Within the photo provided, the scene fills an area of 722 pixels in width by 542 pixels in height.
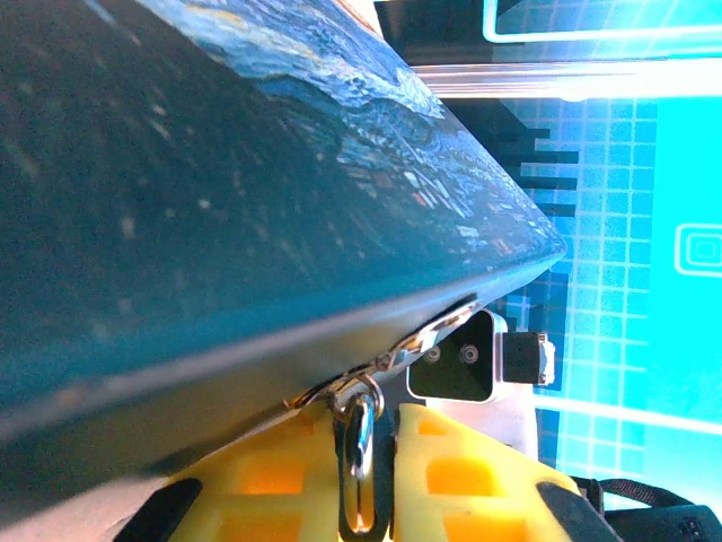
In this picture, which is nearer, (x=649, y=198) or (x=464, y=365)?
(x=464, y=365)

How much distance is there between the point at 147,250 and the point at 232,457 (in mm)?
39

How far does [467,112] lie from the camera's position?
73.5 centimetres

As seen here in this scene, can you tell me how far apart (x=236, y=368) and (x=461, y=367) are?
168 millimetres

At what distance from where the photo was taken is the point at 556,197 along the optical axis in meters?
0.68

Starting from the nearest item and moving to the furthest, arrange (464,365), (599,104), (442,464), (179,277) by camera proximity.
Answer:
(179,277) < (442,464) < (464,365) < (599,104)

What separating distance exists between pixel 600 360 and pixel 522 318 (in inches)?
4.78

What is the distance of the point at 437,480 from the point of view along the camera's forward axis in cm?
6.6

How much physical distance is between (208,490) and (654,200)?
0.76 meters

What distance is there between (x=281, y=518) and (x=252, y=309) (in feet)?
0.10

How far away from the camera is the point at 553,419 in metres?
0.64

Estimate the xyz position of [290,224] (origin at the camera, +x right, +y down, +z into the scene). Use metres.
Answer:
(-0.010, -0.006, 0.061)

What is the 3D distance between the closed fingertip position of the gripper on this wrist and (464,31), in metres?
0.68

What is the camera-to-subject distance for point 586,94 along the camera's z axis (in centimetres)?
68.6

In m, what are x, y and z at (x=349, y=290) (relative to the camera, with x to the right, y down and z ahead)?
(-0.002, 0.003, 0.061)

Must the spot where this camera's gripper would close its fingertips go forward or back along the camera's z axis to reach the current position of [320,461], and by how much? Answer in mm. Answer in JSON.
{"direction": "back", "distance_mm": 25}

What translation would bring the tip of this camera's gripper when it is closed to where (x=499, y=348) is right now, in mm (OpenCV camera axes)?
(62, 1, 107)

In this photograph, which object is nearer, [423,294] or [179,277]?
[179,277]

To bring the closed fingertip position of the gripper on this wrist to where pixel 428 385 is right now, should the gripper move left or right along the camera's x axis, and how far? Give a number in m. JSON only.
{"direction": "right", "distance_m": 0.030}

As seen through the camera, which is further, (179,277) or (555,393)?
(555,393)

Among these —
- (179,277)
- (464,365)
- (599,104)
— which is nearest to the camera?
(179,277)

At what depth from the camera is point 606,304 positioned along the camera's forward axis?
25.27 inches

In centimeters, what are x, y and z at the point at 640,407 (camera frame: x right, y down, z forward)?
(39.3, 19.2, 61.1)

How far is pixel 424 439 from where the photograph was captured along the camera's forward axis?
0.07 metres

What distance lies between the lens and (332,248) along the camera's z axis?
0.06 m

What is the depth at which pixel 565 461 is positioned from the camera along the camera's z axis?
24.55 inches

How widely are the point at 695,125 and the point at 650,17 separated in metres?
0.18
